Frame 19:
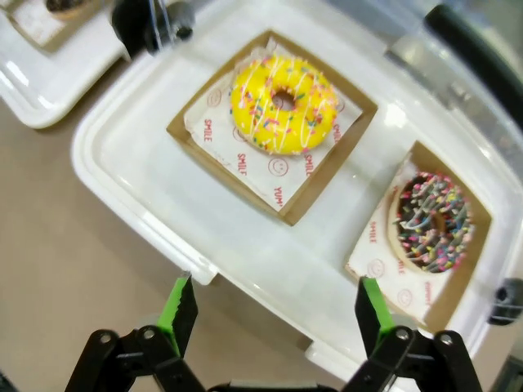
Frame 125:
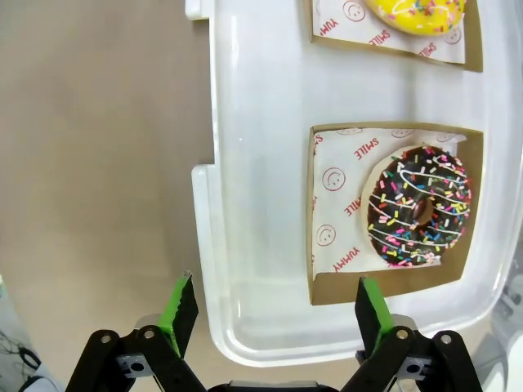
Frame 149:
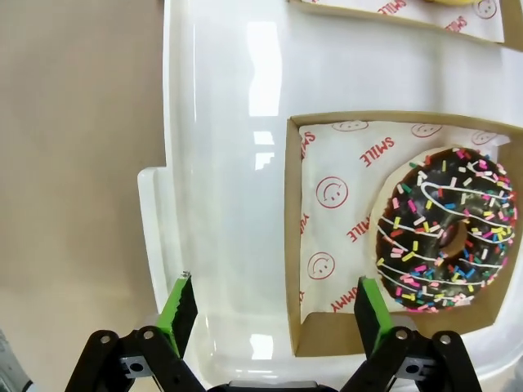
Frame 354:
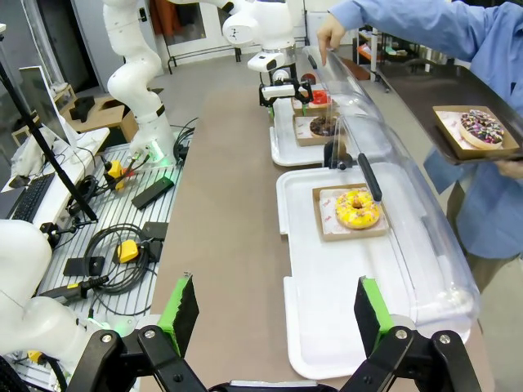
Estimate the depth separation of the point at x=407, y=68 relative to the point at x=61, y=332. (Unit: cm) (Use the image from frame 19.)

6.1

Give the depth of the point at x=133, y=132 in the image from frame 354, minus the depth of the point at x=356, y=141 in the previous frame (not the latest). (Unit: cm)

244.5

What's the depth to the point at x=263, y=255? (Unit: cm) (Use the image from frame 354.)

57.1

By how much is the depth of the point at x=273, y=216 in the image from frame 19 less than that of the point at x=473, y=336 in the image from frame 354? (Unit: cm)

12.6

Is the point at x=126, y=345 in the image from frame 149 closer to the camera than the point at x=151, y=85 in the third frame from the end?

Yes

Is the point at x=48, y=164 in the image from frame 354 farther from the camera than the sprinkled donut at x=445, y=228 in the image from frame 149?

Yes

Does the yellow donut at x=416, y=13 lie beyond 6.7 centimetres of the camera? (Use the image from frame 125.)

Yes

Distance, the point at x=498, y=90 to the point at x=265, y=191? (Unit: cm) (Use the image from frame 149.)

16.6

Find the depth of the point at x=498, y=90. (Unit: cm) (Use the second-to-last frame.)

13.6

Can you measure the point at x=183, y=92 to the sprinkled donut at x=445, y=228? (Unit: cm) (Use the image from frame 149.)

14.9

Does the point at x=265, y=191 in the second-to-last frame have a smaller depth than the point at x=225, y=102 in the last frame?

Yes

